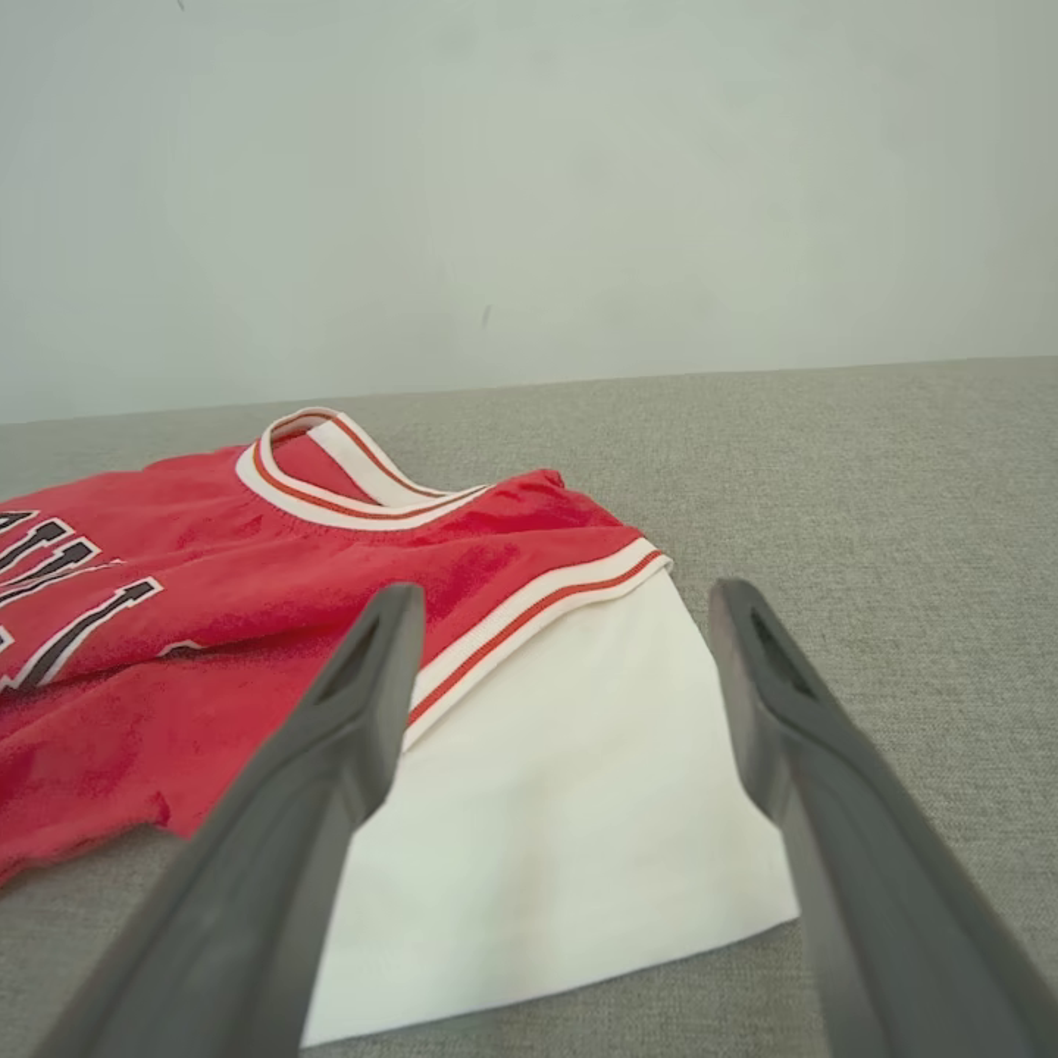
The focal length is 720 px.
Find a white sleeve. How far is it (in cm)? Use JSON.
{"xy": [567, 857], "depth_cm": 18.2}
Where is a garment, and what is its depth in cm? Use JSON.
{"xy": [58, 651], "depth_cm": 21.3}
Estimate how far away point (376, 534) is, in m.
0.272
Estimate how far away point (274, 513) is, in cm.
28.1
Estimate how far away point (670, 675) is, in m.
0.220
